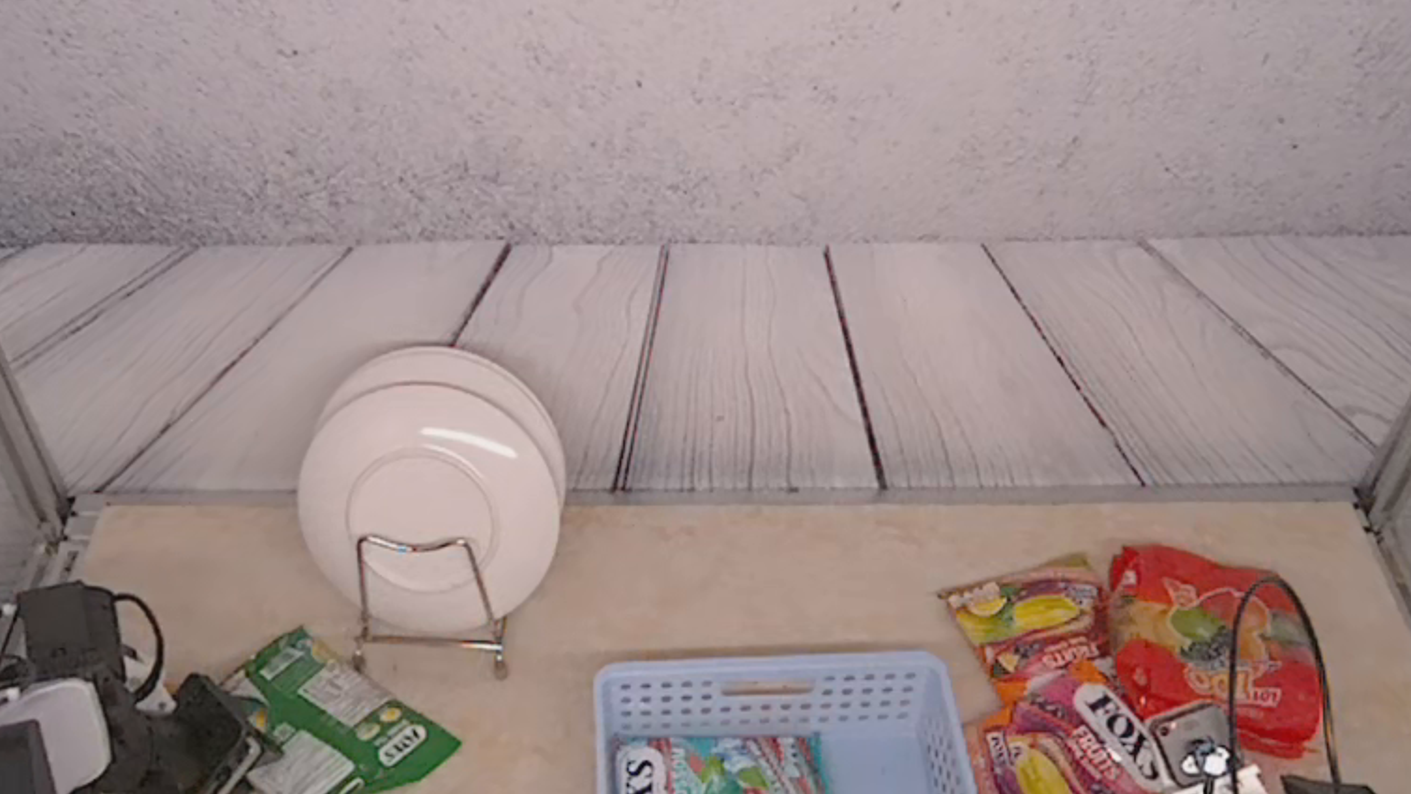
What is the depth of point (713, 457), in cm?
124.0
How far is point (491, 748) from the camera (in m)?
1.073
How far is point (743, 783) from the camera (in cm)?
101.7
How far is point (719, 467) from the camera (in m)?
1.249
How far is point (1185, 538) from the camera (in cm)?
120.7
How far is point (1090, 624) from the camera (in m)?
1.109
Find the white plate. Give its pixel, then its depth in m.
(429, 482), 1.032 m
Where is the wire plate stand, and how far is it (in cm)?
(498, 654), 110.3 cm
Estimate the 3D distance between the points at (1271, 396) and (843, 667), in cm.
47.9
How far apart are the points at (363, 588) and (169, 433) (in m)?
0.282
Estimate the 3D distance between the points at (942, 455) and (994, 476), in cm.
5.7
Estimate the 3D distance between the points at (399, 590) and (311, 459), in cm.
11.7
